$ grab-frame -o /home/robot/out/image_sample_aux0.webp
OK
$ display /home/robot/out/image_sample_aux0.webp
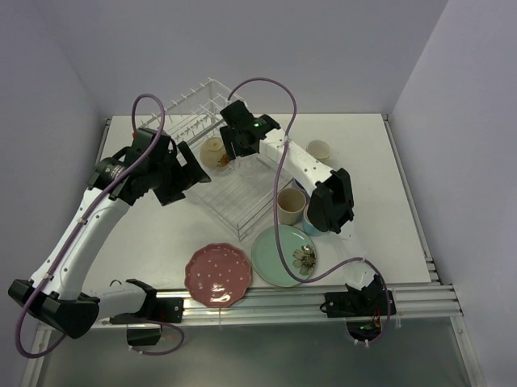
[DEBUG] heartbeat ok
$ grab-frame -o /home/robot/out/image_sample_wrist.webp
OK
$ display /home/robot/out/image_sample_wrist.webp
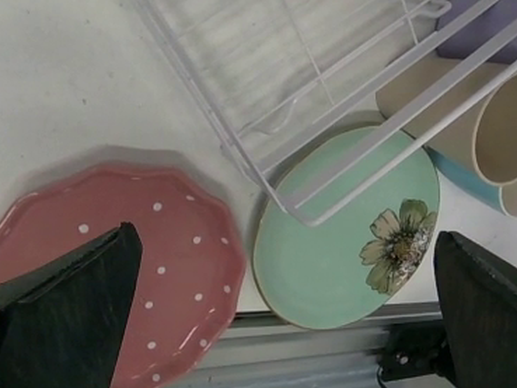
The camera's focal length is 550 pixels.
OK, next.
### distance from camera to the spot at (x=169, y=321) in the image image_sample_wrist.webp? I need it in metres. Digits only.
0.447

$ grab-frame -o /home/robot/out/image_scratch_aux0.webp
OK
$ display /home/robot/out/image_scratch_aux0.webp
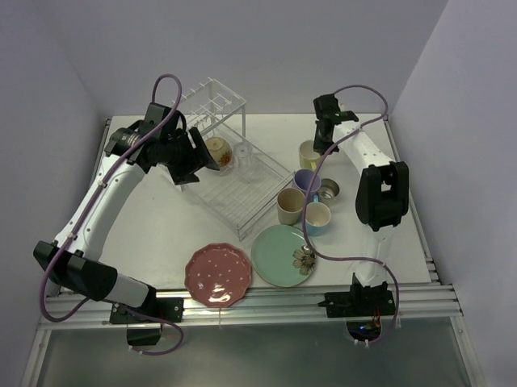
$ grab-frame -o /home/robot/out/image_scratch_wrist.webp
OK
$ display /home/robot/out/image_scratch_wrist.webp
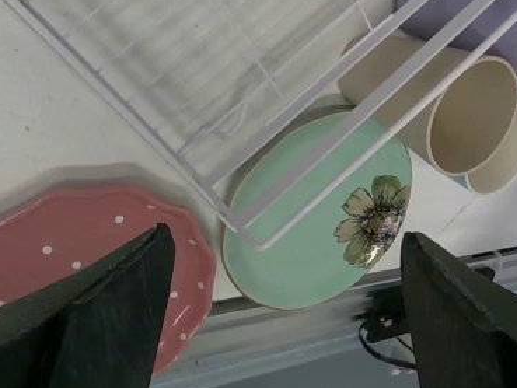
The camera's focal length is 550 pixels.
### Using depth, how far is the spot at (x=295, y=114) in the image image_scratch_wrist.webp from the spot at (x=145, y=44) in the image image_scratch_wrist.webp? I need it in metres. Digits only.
0.118

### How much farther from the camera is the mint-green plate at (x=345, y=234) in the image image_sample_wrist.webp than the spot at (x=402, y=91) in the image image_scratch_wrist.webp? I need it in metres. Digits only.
0.136

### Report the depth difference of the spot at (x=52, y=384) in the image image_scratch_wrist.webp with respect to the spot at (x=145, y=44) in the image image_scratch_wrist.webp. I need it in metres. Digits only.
-0.283

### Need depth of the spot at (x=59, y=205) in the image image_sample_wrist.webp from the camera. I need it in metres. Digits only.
0.374

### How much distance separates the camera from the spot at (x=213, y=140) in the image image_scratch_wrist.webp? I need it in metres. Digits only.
0.426

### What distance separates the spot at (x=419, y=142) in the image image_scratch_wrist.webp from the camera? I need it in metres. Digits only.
0.361

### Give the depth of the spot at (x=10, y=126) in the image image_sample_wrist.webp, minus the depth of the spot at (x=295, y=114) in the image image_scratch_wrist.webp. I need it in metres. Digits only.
-0.060

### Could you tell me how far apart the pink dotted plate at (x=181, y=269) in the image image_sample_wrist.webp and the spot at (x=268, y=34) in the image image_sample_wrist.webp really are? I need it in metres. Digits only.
0.191

